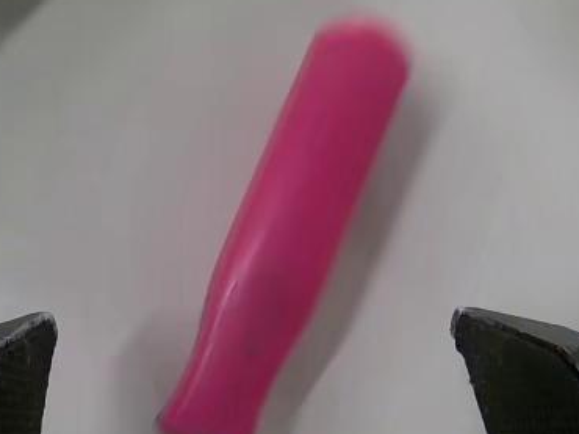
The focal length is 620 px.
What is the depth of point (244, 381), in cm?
10.4
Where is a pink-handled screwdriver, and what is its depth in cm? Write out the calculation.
Position in the image: (294, 235)
Edges: (201, 323), (285, 358)
Span in pixels = sqrt((285 - 201)^2 + (358 - 323)^2) = 91 px
Physical span ≈ 1.6 cm
Depth = focal length * physical span / span in pixels = 620 * 1.6 / 91 = 10.9 cm
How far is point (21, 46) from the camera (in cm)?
12.3
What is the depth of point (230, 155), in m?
0.123
